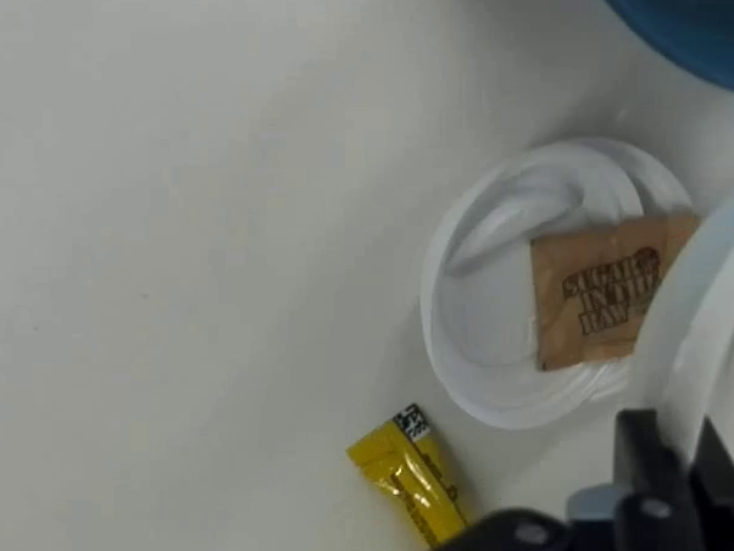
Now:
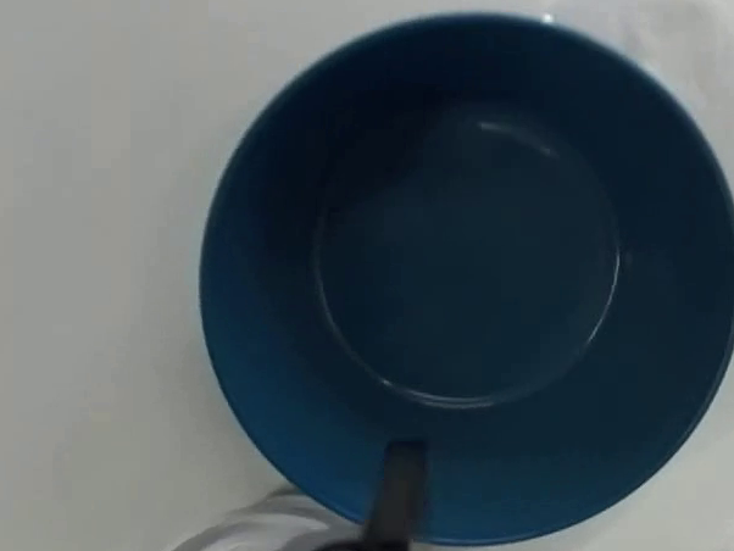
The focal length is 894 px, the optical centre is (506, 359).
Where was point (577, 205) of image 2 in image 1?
out of view
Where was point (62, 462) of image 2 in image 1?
[272, 180]
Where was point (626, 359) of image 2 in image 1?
out of view
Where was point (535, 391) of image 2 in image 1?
out of view
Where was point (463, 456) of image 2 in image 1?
out of view
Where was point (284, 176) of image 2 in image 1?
out of view
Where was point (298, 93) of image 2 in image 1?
out of view
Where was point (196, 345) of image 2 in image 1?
out of view
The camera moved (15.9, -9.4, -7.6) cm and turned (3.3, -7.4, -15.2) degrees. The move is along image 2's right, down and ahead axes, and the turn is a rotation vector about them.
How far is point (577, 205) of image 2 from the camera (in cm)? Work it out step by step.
Match in image 1: out of view, so can't triangulate
Estimated depth ~ 34.3 cm
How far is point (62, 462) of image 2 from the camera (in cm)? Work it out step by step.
Match in image 1: (272, 180)
Lens distortion: small
Corrected for the turn = (272, 180) rotated by (-3.3, 7.4, 15.2) degrees = (439, 198)
Parallax in x = 439 - 62 = 377 px
Pixels from centre = 439 - 506 = -67 px
Depth = (focal length * move right - pixels from centre * move ahead) / parallax = (894 * 15.9 - (-67) * (-7.6)) / 377 = (14214.6 - 509.2) / 377 = 13705.4 / 377 = 36.4 cm
